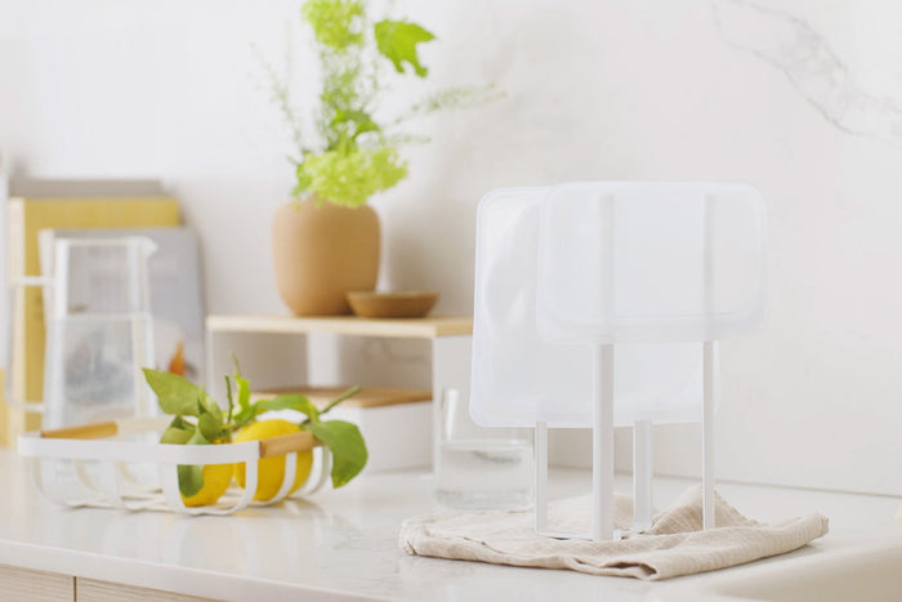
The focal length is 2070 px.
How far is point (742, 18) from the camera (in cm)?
179.1
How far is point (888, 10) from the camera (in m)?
1.70
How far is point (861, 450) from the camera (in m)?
1.73
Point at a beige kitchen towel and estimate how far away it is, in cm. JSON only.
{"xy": [620, 556], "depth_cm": 138.6}
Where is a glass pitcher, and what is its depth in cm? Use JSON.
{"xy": [94, 331], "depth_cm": 189.3}
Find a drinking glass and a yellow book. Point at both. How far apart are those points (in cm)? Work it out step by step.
Drinking glass: at (481, 462), depth ~ 163.4 cm
Yellow book: at (28, 266), depth ~ 218.0 cm
Difference in the image plane ~ 49.6 cm
Depth difference = 218.0 - 163.4 = 54.6 cm
Total distance = sqrt(difference in the image plane**2 + depth difference**2) = sqrt(49.6**2 + 54.6**2) = 73.8 cm
